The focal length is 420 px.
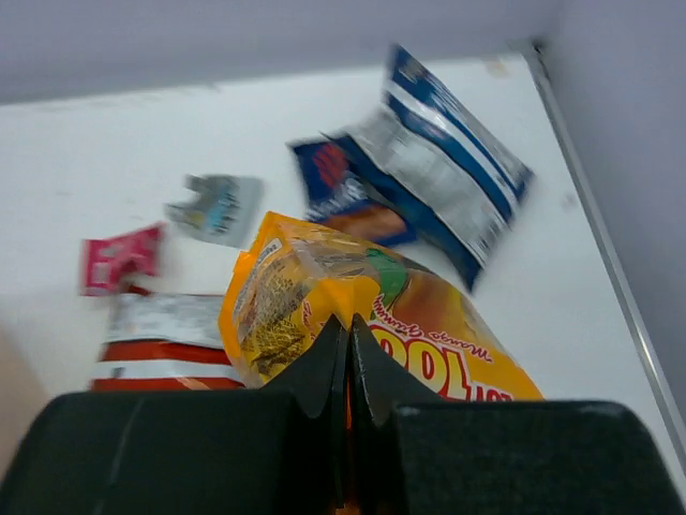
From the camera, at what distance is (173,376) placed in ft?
1.138

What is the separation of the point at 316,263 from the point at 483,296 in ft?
1.078

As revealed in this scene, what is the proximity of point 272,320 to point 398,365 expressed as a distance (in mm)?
87

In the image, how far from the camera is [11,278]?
1.559 feet

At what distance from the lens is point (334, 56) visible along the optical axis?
0.607m

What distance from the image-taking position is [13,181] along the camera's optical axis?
53.1 cm

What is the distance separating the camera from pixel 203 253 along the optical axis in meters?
0.482

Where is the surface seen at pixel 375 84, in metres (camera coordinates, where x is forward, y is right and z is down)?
(0.581, 0.033, -0.249)

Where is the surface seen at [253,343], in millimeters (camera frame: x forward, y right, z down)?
(180, -42, 34)

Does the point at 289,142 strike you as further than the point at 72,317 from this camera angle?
Yes

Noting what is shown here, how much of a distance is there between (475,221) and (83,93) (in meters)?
0.573

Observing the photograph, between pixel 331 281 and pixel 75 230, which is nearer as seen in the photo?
pixel 331 281

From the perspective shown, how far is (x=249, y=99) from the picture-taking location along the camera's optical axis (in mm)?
577

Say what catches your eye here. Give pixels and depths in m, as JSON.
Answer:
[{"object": "blue-white packet", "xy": [445, 150], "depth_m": 0.399}]

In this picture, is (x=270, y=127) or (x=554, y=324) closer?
(x=554, y=324)

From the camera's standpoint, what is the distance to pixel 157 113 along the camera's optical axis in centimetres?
57.2

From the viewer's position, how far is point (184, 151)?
54.3cm

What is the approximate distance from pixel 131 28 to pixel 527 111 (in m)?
0.533
